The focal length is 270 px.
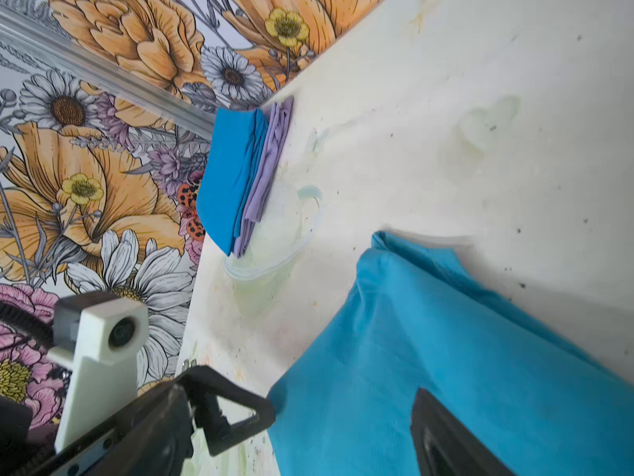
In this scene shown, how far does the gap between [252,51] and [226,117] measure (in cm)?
11.8

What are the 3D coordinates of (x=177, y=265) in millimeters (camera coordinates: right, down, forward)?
(-347, 66, 639)

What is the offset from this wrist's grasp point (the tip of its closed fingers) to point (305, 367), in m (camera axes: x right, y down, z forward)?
(-0.003, 0.041, 0.115)

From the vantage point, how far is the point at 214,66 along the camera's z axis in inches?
19.64

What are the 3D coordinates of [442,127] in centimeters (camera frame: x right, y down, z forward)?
(9.4, -7.7, 21.2)

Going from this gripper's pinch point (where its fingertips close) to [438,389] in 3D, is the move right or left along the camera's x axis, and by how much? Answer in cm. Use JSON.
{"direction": "right", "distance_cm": 7.1}

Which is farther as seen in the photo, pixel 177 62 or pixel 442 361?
pixel 177 62

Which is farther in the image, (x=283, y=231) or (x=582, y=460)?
(x=283, y=231)

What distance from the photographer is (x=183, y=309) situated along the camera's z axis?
2.113 ft

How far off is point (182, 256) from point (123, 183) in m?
0.196

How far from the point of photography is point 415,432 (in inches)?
3.43

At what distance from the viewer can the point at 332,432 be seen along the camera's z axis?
171mm

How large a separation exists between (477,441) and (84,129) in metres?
0.739

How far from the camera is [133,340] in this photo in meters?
0.168

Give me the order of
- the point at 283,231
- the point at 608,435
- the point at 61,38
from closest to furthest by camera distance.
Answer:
the point at 608,435 < the point at 283,231 < the point at 61,38

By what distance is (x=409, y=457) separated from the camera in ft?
0.483

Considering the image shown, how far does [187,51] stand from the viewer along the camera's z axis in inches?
18.74

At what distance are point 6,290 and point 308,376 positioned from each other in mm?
621

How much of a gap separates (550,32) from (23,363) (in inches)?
33.00

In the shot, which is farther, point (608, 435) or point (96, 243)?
point (96, 243)

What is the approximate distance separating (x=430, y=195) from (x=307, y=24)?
32.5cm

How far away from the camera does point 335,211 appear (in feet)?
0.930

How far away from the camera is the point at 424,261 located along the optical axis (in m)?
0.184

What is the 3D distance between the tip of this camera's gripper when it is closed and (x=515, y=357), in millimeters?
100

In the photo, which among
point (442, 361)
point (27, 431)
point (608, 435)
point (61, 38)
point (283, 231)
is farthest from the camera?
point (61, 38)

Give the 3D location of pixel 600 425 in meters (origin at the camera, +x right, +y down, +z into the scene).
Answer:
(0.102, 0.063, 0.099)

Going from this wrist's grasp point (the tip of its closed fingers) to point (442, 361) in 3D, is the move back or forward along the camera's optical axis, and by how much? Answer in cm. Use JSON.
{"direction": "forward", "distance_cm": 5.0}
